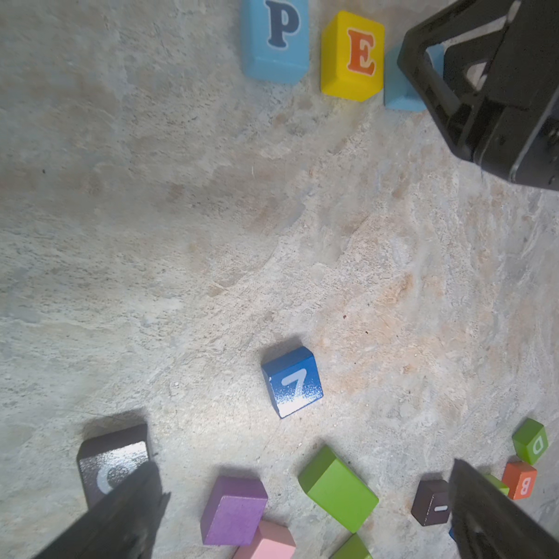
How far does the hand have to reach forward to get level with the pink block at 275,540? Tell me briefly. 4.6 centimeters more.
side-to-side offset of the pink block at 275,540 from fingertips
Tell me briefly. 2.0 centimeters left.
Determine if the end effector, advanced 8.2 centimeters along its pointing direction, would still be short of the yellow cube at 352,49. yes
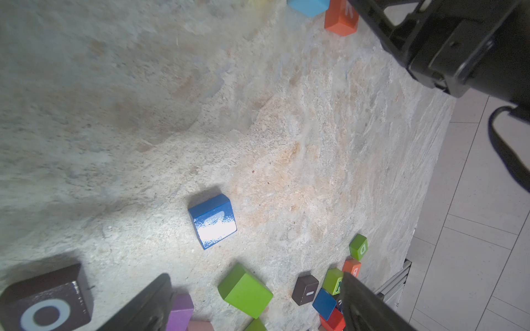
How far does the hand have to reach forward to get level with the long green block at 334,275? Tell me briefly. 12.3 centimeters more.
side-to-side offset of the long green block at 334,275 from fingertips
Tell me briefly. 11.6 centimeters right.
